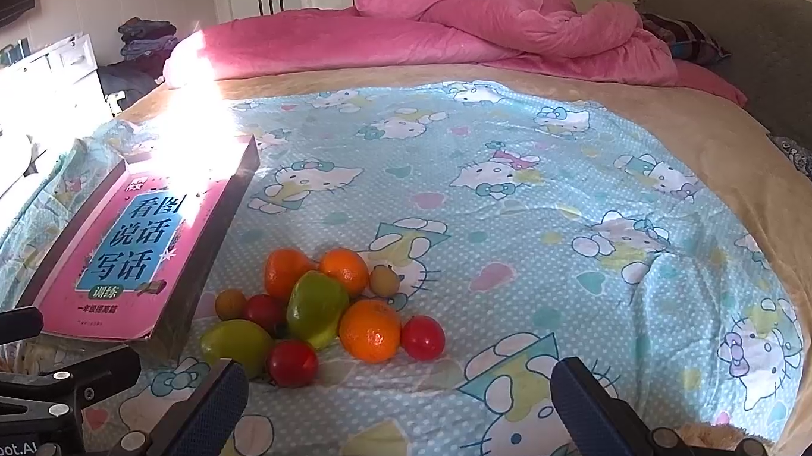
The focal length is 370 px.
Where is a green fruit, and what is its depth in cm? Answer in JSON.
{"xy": [316, 306], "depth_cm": 22.9}
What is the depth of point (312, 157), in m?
0.431
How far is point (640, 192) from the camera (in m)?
0.358
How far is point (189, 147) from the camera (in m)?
0.412
